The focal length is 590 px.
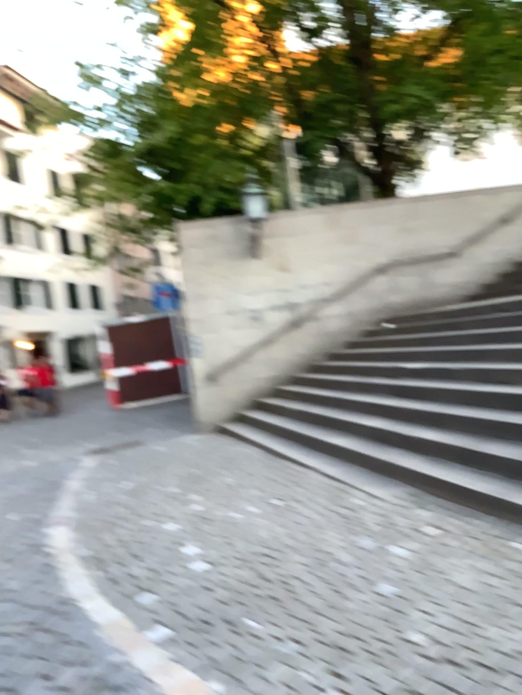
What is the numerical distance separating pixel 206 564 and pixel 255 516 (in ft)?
2.38

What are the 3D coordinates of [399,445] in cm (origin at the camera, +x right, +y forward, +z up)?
(118, 494, -89)

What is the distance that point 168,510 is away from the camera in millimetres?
4781

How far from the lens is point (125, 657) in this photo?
2768 millimetres

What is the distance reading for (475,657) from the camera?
2256 mm

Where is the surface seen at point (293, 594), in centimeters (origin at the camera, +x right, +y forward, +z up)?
(18, 307, -134)

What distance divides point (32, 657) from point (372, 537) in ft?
6.58

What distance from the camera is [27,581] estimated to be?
3.84m

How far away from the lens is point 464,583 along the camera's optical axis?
289 centimetres

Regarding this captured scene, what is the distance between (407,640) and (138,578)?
1.85 metres

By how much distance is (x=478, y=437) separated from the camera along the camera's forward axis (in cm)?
462

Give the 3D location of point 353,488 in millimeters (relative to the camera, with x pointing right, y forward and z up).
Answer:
(733, 4578, -1165)

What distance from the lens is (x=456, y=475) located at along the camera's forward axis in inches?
165

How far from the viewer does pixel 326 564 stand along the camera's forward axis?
11.0 feet

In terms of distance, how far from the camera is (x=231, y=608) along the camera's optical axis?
3.05m
